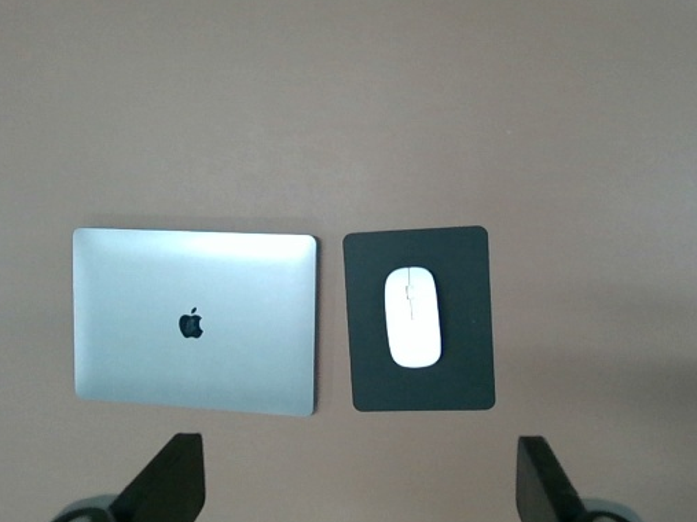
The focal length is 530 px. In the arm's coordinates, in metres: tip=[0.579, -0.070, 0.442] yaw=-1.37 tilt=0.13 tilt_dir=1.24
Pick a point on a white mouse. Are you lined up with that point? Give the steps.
White mouse: pixel (411, 297)
Going straight down, the gripper lands at: (428, 310)
Offset right in the picture: about -0.019 m
Offset up in the picture: about 0.014 m
Picture right, in the arm's axes = (cos(yaw), sin(yaw)) = (cos(-1.37), sin(-1.37)) = (0.199, -0.980)
Picture up, in the arm's axes = (-sin(yaw), cos(yaw)) = (0.980, 0.199)
Move = offset right * picture right + offset up * picture up = -0.019 * (0.199, -0.980) + 0.014 * (0.980, 0.199) = (0.010, 0.021) m
New position = tip + move = (0.579, -0.070) + (0.010, 0.021) = (0.589, -0.049) m
Distance to move = sqrt(0.010^2 + 0.021^2) = 0.023 m
Lined up (within 0.02 m)? 0.023 >= 0.02, so no
